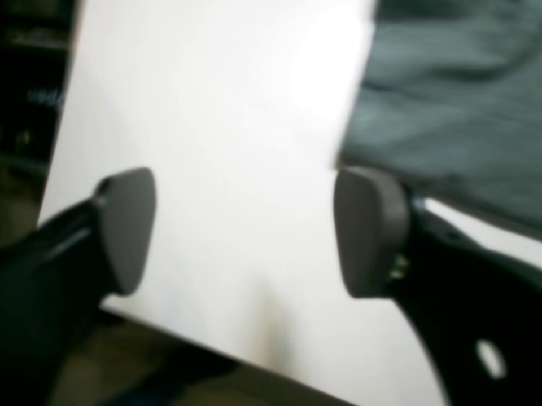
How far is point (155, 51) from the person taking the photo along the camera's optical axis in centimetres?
22.9

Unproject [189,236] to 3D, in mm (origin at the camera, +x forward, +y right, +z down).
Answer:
(219, -60, 24)

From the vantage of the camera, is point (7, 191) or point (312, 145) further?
point (7, 191)

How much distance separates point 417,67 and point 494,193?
90 mm

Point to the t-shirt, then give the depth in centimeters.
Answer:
(473, 101), 19.6 centimeters

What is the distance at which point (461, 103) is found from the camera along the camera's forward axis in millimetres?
198

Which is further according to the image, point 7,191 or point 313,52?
point 7,191

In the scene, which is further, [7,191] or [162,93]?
[7,191]

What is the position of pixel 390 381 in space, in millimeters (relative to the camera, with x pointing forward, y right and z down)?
(194, 74, 111)

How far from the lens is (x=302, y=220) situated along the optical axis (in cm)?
20.7

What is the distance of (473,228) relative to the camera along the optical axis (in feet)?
0.636

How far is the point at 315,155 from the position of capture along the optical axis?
0.680 ft

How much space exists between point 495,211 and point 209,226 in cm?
18.0

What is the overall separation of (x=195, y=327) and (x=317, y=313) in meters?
0.087

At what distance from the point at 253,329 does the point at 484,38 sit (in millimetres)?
235

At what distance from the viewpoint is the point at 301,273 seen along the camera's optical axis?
20.6cm

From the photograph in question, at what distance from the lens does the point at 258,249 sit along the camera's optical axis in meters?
0.211

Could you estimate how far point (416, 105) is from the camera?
20.1 centimetres
